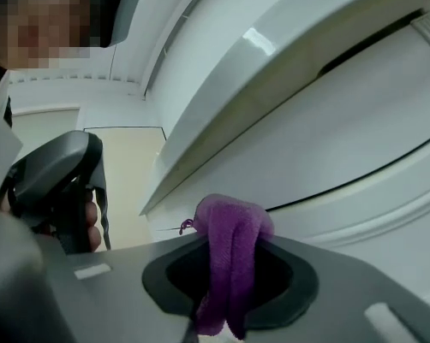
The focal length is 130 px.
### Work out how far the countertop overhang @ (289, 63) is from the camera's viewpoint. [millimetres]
65 mm

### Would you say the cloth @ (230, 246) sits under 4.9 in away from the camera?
yes

